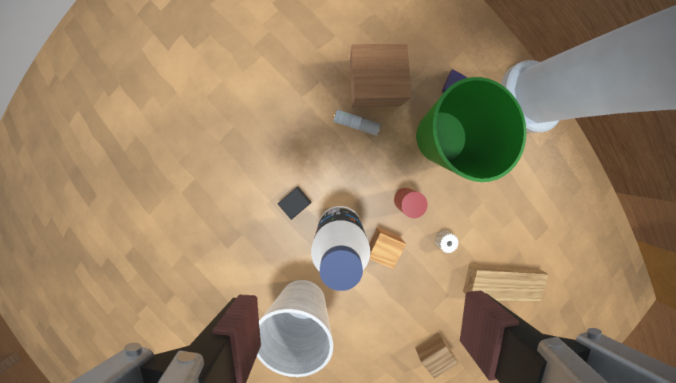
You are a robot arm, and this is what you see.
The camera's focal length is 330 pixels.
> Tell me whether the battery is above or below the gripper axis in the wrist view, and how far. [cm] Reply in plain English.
The battery is 10.6 cm up.
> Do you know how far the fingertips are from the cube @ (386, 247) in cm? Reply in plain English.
The fingertips are 23.5 cm from the cube @ (386, 247).
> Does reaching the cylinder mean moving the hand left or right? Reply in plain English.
Confirmed: right.
